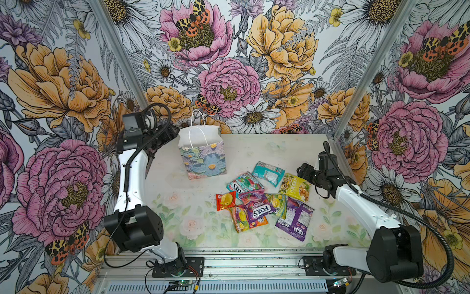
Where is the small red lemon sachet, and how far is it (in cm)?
(226, 201), 93.2 cm
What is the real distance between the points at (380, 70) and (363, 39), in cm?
16.9
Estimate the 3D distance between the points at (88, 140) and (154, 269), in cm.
56.3
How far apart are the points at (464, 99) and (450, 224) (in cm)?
39.6
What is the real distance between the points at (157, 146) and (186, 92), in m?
0.47
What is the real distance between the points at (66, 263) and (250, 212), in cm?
66.5
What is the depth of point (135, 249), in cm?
47.0
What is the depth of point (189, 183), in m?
1.01
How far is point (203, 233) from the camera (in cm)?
84.3
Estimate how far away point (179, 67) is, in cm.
93.1
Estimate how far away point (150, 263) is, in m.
0.74
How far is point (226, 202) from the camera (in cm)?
92.2
